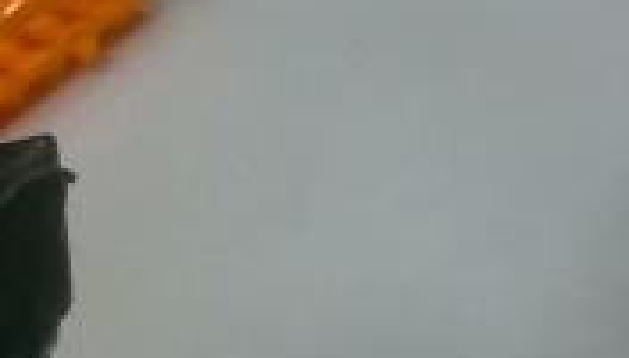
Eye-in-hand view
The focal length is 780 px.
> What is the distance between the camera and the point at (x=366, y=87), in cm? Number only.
31.3
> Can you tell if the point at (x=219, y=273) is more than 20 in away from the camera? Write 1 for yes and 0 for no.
0
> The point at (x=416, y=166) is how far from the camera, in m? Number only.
0.273
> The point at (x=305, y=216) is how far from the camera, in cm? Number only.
26.8
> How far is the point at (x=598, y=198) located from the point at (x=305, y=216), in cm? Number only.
9.7
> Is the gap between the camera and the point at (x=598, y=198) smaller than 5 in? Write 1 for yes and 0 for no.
0
